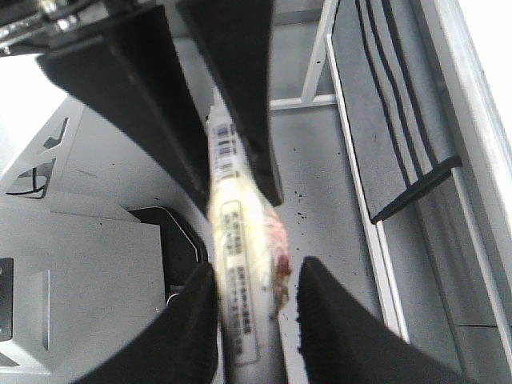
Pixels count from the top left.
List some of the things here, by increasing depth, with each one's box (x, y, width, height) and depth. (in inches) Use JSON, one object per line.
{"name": "black rubber strip", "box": [370, 156, 92, 68], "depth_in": 17.4}
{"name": "black rubber strip", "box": [355, 1, 56, 187], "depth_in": 20.8}
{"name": "metal rail", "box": [325, 33, 84, 309], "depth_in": 25.5}

